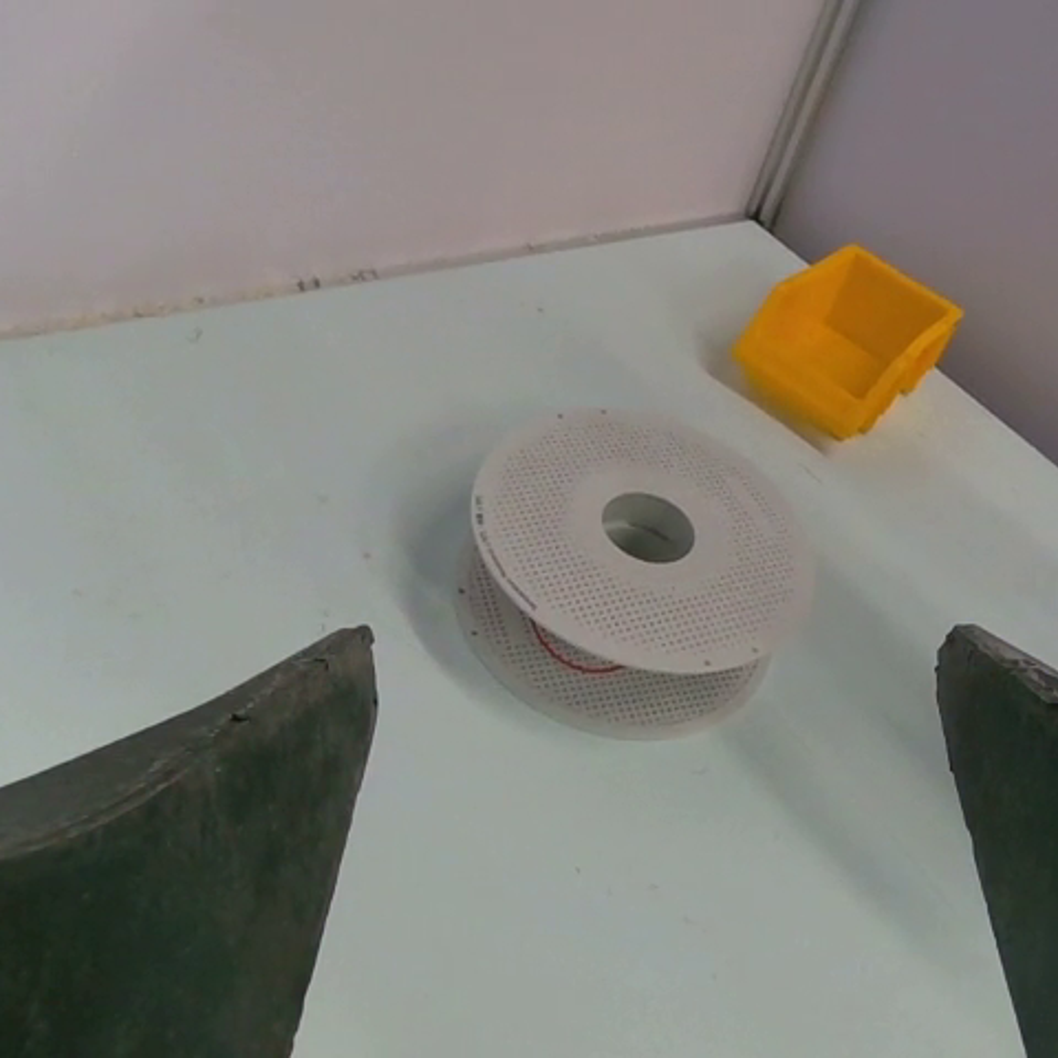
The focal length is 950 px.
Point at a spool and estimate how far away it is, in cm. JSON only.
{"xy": [638, 578], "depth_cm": 50.6}
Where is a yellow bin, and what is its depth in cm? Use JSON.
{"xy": [845, 336], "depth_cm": 87.6}
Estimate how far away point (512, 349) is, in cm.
72.4
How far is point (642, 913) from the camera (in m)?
0.448
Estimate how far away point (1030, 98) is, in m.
0.815
